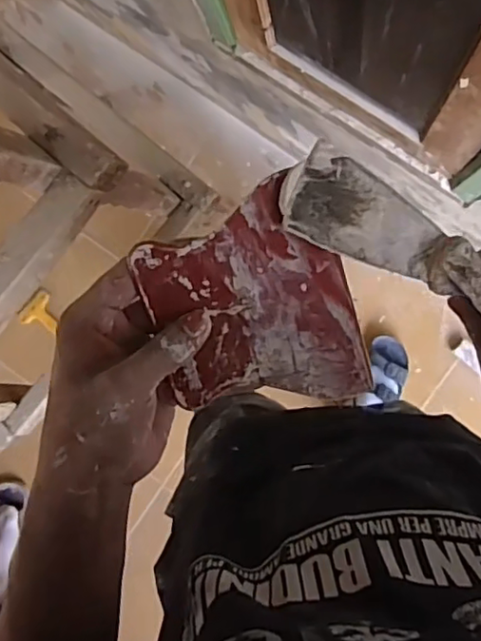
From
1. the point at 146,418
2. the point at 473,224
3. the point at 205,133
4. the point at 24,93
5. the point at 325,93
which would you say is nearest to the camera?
the point at 146,418

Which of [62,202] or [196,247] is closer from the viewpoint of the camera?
[196,247]

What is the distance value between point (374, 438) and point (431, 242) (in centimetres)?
23.7

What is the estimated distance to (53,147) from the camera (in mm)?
678

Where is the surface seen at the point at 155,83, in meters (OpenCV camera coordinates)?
(-0.207, -0.576, 1.447)

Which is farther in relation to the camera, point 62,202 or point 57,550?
point 62,202

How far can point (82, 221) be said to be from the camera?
0.710 m

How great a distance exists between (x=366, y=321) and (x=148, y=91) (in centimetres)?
76.8

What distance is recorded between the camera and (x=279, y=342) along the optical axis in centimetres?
32.1

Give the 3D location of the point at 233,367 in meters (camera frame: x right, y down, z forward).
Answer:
(-0.004, 0.025, 0.325)

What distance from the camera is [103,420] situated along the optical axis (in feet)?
0.938

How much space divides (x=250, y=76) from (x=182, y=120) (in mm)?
479

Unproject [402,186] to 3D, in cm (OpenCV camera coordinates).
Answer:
(28.5, -23.5, 104.9)

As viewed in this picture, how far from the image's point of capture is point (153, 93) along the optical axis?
4.784 ft

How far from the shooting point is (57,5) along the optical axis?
4.869ft

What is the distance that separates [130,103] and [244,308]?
1.305m

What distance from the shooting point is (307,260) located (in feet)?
1.022

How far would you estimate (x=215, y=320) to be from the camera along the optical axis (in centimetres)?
31.9

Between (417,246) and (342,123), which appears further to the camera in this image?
(342,123)

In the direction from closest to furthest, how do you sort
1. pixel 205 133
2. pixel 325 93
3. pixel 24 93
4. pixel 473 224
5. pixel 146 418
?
pixel 146 418 → pixel 24 93 → pixel 325 93 → pixel 473 224 → pixel 205 133

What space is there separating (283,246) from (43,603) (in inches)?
8.95

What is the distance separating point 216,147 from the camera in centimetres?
146.1

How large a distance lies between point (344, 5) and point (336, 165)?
1.045m
